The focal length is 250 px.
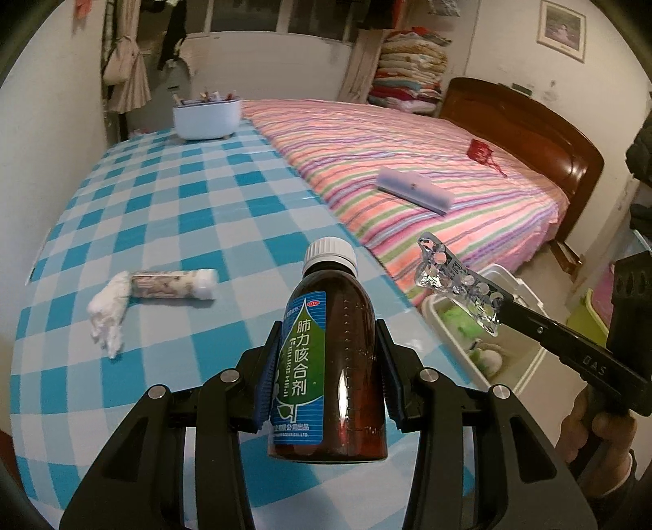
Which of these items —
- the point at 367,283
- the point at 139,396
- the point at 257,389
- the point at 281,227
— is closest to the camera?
the point at 257,389

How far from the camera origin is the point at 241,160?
513 millimetres

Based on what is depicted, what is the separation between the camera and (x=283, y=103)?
3.548ft

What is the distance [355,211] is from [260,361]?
0.385 metres

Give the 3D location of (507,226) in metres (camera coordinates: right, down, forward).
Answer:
(0.474, -0.108, 0.531)

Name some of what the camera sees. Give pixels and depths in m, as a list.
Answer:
- brown syrup bottle [332,367]: 0.080 m

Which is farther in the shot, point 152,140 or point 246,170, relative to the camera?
point 152,140

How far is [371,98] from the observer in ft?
7.776

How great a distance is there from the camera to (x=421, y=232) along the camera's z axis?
389 millimetres

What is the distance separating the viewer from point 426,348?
24.0 centimetres

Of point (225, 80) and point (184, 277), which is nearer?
point (184, 277)

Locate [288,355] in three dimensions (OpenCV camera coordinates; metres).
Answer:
(-0.015, 0.033, 0.089)

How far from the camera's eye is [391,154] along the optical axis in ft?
2.128

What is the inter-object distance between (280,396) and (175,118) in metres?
0.769

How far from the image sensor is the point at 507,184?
31.08 inches

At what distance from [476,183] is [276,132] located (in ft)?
2.151

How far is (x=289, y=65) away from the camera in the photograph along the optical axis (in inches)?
78.82

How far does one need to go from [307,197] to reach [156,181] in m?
0.331
